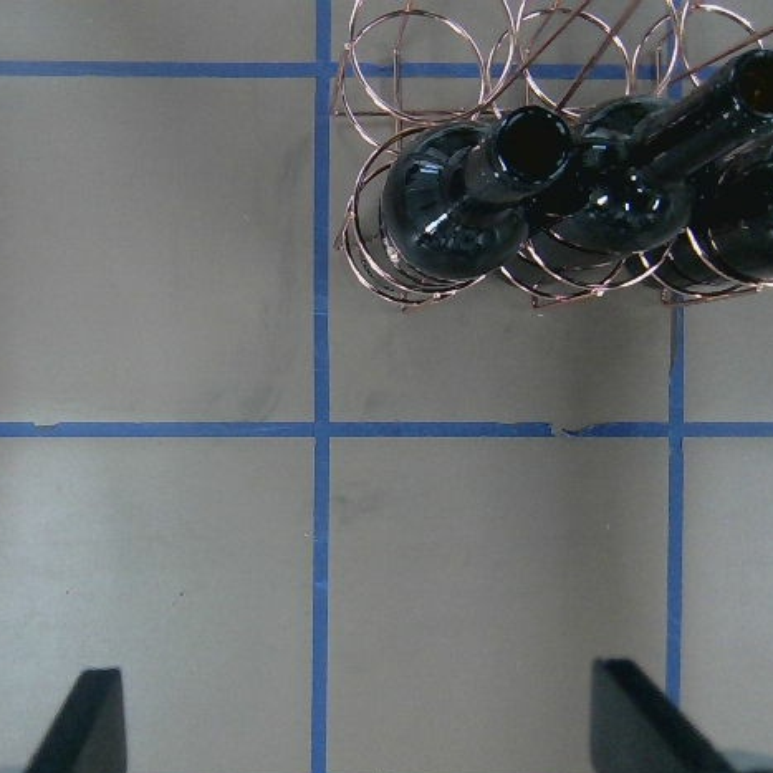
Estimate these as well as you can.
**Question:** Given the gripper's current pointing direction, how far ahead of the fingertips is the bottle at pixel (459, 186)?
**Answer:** 17.3cm

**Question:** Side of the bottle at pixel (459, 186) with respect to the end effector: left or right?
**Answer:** right

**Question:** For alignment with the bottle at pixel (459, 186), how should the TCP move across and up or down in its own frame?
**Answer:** right by 5.6cm, up by 13.2cm

